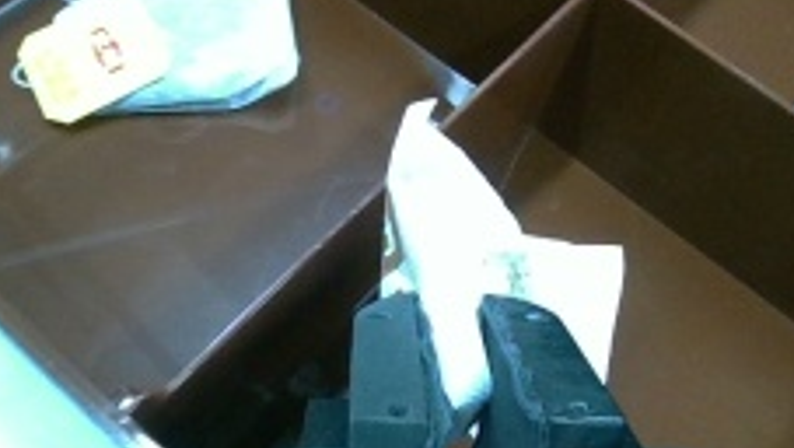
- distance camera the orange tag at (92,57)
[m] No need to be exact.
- The orange tag at (92,57) sits about 0.18 m away.
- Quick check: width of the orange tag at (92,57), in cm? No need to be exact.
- Best guess: 3 cm.
